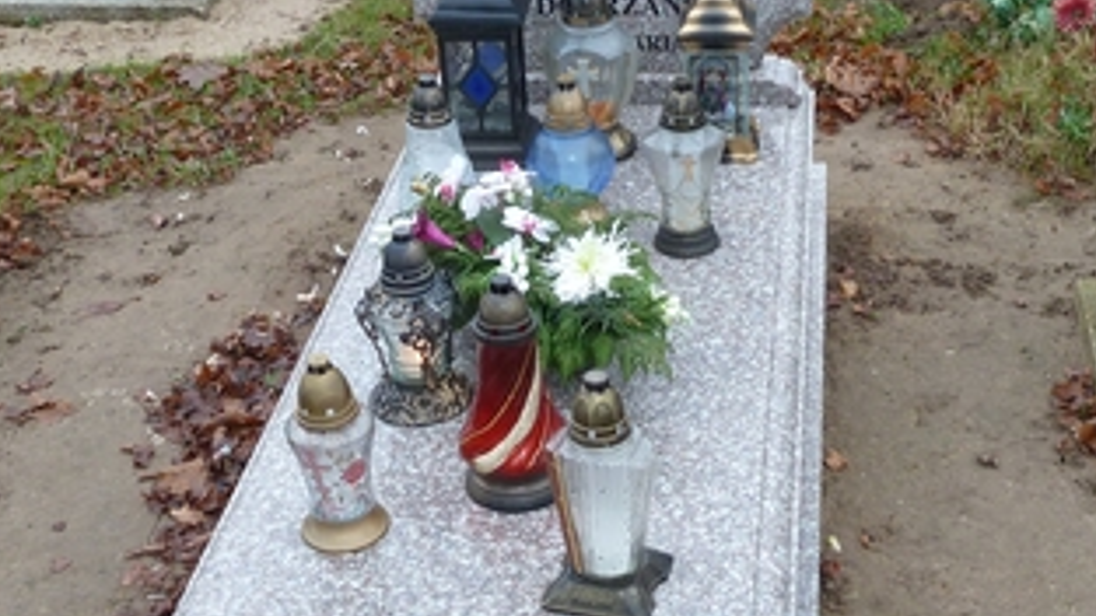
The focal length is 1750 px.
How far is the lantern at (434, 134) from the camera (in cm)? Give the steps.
Opposite edges: (432, 74), (404, 209)
Actual size ~ 24.7 cm
Size in the image = sqrt((432 - 404)**2 + (209 - 74)**2) = 138 px
Depth = focal length * actual size / size in the image = 1750 * 24.7 / 138 = 313.2 cm
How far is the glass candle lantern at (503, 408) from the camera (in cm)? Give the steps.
Opposite edges: (511, 282), (483, 507)
Actual size ~ 30.6 cm
Size in the image = sqrt((511 - 483)**2 + (507 - 282)**2) = 227 px
Depth = focal length * actual size / size in the image = 1750 * 30.6 / 227 = 235.9 cm
